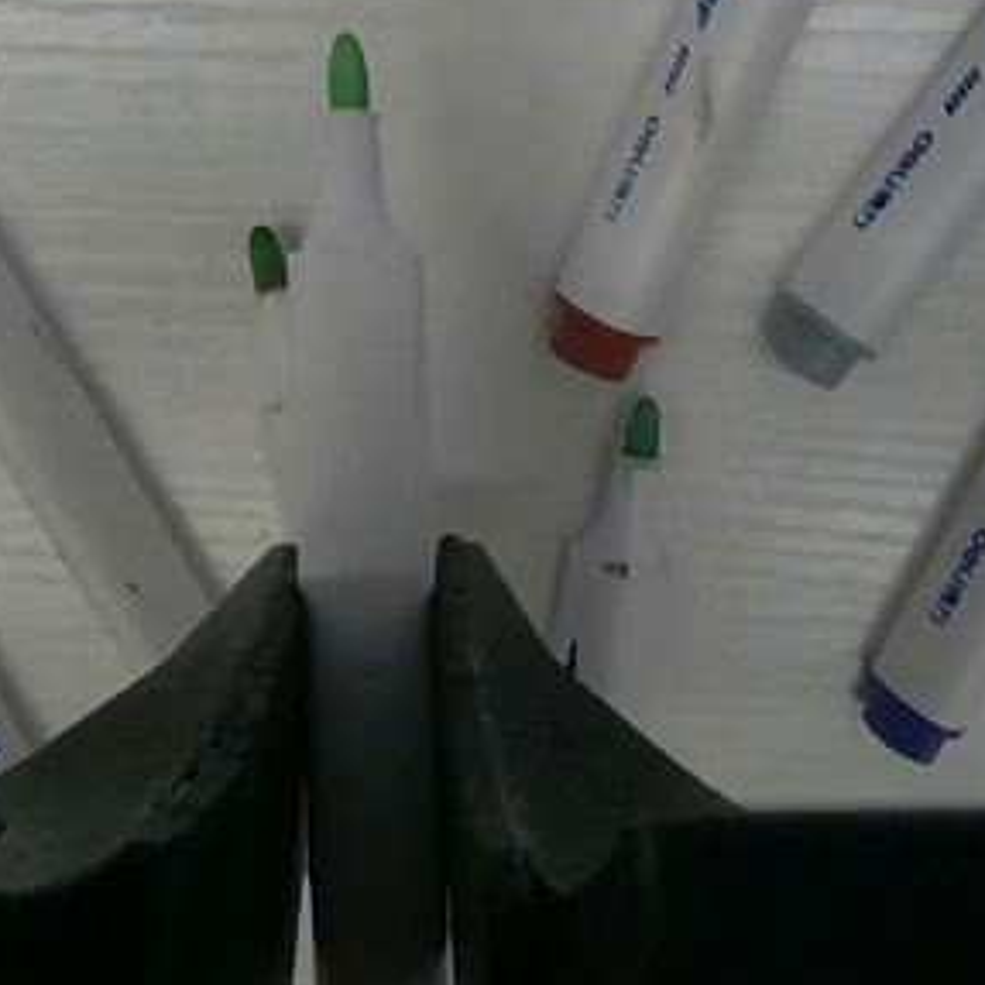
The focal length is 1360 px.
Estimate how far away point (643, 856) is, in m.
0.03
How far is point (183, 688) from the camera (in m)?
0.10
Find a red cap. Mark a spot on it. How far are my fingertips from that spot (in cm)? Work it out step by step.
Where the fingertips would meet: at (377, 577), depth ≈ 14.9 cm
Red cap: at (598, 348), depth ≈ 15.4 cm
Ahead = object depth − fingertip depth = 15.4 − 14.9 = 0.5 cm
Right of the fingertips ≈ 2.5 cm
Down from the fingertips ≈ -2.5 cm
Distance = √(ahead² + right² + down²) = √(0.5² + 2.5² + (-2.5)²) = 3.6 cm
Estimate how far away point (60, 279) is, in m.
0.16
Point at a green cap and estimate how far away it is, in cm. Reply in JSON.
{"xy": [344, 63], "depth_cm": 14.0}
